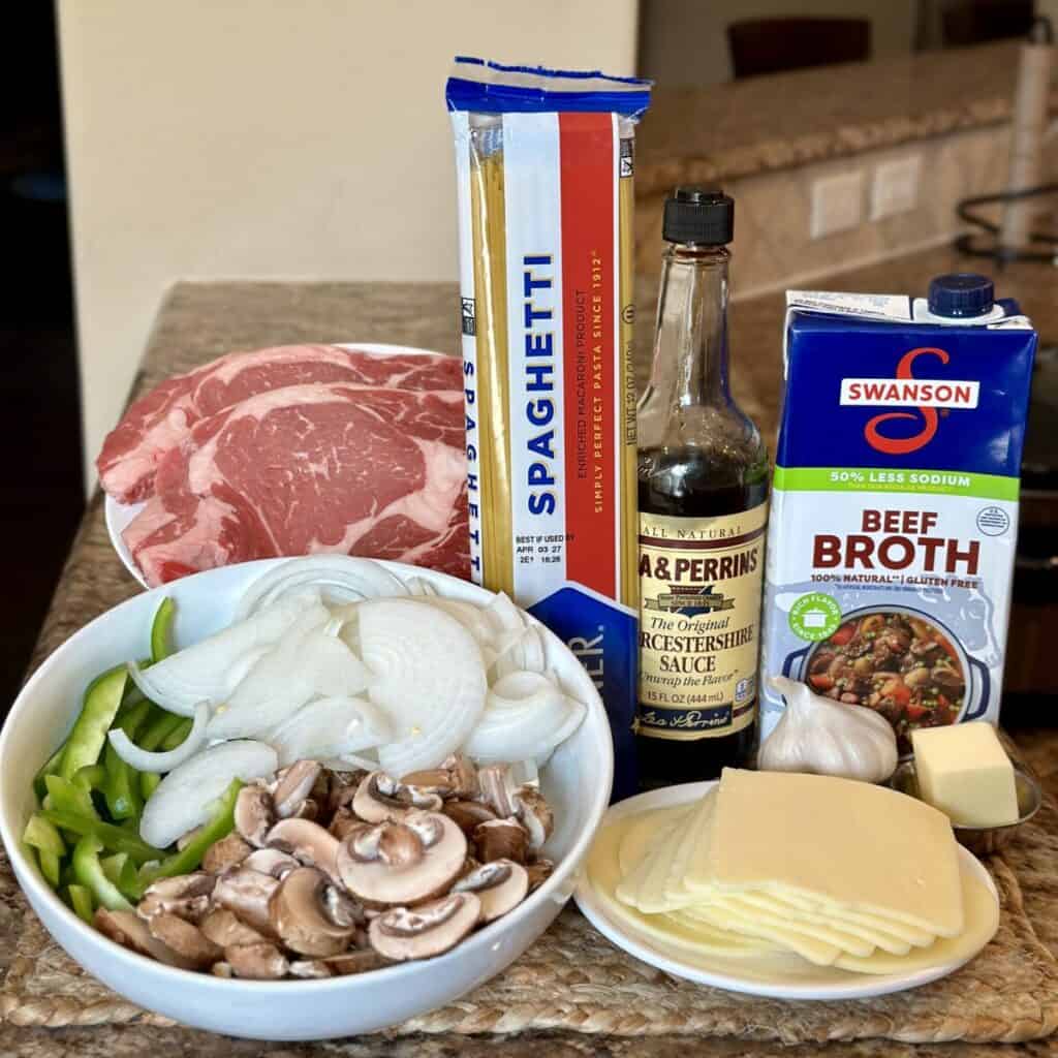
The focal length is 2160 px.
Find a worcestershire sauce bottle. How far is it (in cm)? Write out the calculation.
Position in the image: (695, 518)
Opposite edges: (695, 187), (695, 780)
Apparent span = 780 − 187 = 593 px
Real span ≈ 24.2 cm
Depth = focal length × real span / apparent span = 2160 × 24.2 / 593 = 88.1 cm
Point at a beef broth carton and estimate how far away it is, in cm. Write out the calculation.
Position in the image: (896, 502)
Opposite edges: (900, 748), (913, 300)
Apparent span = √((913 − 900)² + (748 − 300)²) = 448 px
Real span ≈ 17.9 cm
Depth = focal length × real span / apparent span = 2160 × 17.9 / 448 = 86.3 cm
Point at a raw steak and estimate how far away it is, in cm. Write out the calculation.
Position in the image: (235, 386)
Opposite edges: (104, 443), (454, 358)
Apparent span = √((454 − 104)² + (443 − 358)²) = 360 px
Real span ≈ 18.2 cm
Depth = focal length × real span / apparent span = 2160 × 18.2 / 360 = 109.2 cm
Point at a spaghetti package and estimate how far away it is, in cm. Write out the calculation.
Position in the image: (553, 354)
Opposite edges: (531, 69), (616, 794)
Apparent span = √((616 − 531)² + (794 − 69)²) = 730 px
Real span ≈ 28.4 cm
Depth = focal length × real span / apparent span = 2160 × 28.4 / 730 = 84.0 cm
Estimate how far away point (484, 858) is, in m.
0.78
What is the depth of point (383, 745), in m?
0.82
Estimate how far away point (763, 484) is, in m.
0.88
